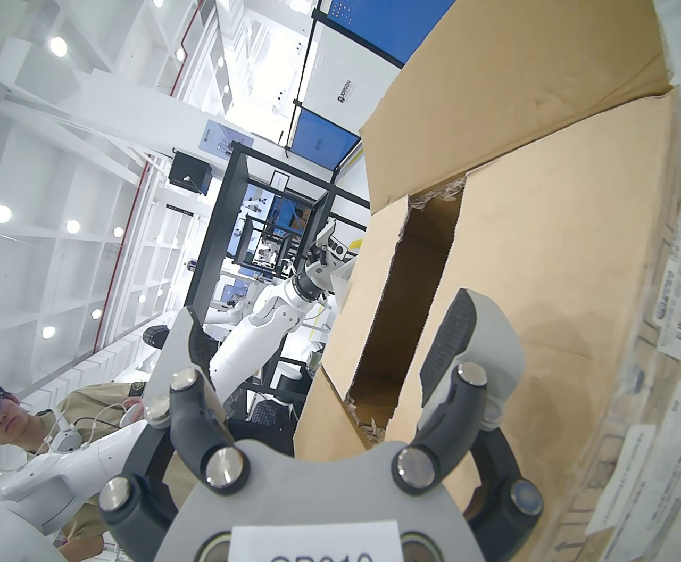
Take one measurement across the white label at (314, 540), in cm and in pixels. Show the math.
True span ≈ 3.4 cm
Opposite edges: (231, 540), (400, 540)
Apparent span = 400 - 231 = 169 px
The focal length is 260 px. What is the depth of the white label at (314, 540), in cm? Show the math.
Depth = focal length × true span / apparent span = 260 × 3.4 / 169 = 5.2 cm
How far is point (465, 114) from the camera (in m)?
0.189
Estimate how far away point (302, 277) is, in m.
0.488
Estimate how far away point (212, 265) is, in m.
0.943
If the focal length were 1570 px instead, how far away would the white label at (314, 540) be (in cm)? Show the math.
Depth = focal length × true span / apparent span = 1570 × 3.4 / 169 = 31.6 cm
